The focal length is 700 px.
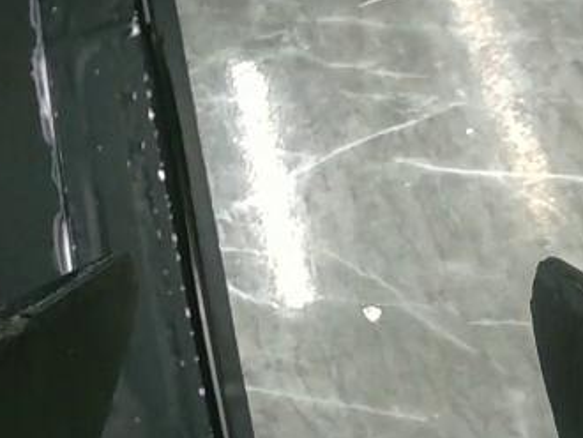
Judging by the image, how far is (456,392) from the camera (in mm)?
333

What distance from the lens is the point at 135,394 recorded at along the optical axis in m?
0.37

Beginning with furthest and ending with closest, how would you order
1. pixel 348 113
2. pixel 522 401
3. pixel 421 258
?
pixel 348 113 > pixel 421 258 > pixel 522 401

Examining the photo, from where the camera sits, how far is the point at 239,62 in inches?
15.95

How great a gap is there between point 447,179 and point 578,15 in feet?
0.38

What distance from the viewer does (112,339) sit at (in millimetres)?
142

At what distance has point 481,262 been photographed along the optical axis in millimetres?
343

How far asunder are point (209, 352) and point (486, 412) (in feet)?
0.47

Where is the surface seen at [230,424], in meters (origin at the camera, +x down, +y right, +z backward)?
(0.104, -0.030, -0.359)

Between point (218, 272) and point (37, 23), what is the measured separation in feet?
0.67

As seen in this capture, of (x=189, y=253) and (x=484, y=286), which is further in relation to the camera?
(x=189, y=253)

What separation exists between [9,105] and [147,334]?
0.17 meters

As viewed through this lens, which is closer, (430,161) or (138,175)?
(430,161)

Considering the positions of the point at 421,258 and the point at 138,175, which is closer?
the point at 421,258

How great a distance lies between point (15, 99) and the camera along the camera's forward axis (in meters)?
0.43

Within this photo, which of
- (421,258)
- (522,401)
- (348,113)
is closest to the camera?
(522,401)

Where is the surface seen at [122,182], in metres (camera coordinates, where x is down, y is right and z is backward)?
(-0.021, -0.095, -0.405)

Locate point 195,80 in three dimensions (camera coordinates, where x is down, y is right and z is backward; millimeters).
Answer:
(-82, -56, -410)

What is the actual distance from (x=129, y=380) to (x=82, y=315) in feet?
0.86

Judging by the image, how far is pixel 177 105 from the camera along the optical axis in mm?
411

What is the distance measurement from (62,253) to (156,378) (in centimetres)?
9.1

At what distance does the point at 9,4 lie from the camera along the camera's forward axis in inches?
17.87

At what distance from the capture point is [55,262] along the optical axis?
402mm
